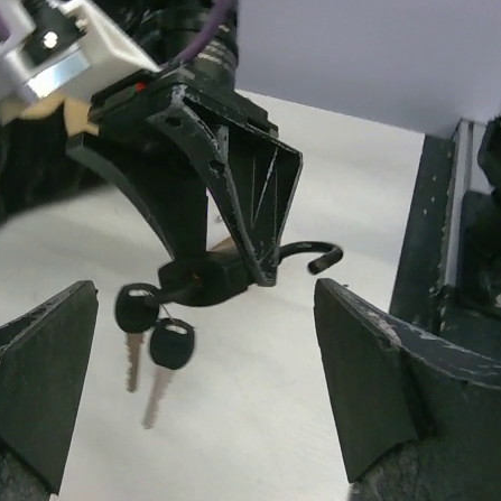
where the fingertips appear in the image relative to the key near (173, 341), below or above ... above
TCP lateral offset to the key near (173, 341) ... 18 millimeters to the left
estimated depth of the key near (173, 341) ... 237 millimeters
